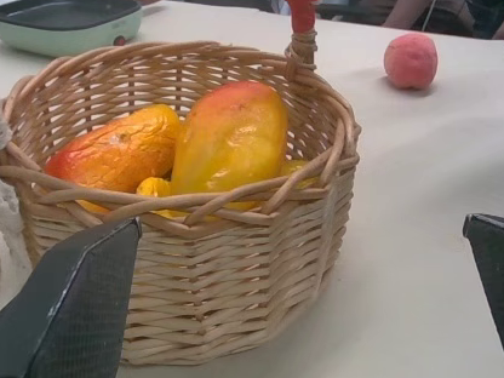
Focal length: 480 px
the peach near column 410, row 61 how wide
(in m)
0.060
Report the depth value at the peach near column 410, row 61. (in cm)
53.8
